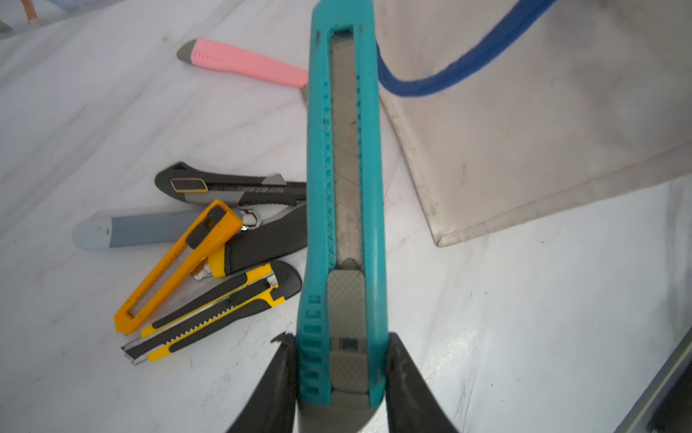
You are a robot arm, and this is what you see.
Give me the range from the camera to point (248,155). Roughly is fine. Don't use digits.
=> Twenty-eight centimetres
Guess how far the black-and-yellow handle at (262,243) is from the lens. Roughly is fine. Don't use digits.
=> Twenty-four centimetres
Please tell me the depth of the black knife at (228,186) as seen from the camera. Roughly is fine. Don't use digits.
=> Twenty-six centimetres
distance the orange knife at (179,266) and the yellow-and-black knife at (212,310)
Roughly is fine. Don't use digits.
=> Five centimetres
